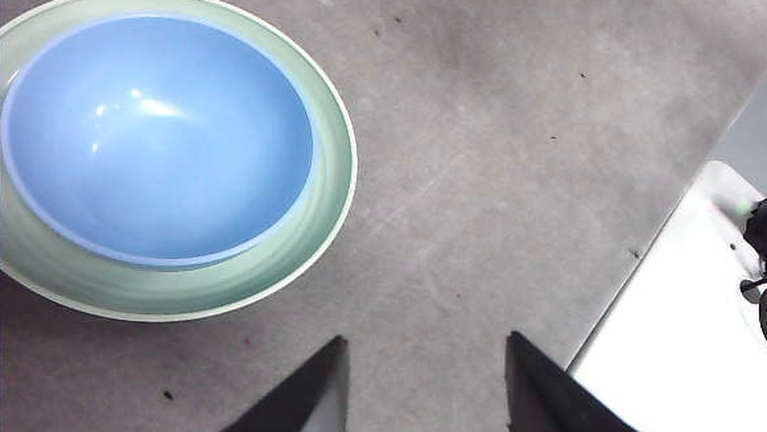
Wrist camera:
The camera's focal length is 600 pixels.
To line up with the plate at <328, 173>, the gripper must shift left.
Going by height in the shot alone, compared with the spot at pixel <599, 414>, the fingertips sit higher.
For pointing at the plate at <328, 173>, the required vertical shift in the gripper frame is down.
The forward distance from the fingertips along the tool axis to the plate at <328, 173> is 0.223 m.
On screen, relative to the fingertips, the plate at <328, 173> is higher.
